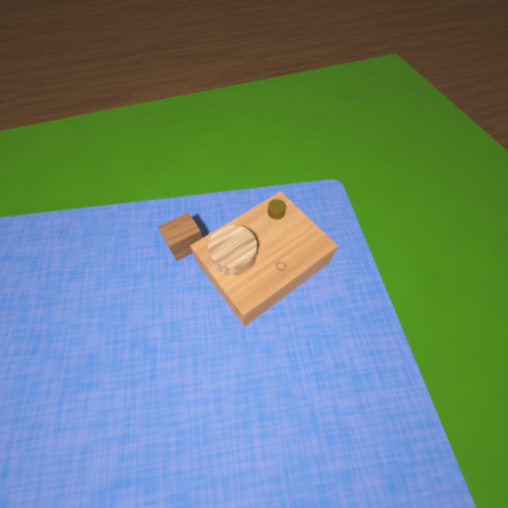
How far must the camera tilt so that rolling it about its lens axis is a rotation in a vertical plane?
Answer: 61°
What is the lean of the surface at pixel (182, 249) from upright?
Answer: 0°
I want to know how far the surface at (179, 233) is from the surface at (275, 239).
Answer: 9.1 cm
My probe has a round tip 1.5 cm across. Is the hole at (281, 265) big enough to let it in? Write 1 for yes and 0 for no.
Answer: 0
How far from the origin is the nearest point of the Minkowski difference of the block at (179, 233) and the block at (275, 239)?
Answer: 1.1 cm
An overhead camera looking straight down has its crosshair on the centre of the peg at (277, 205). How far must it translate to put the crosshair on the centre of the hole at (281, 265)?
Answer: 5.7 cm
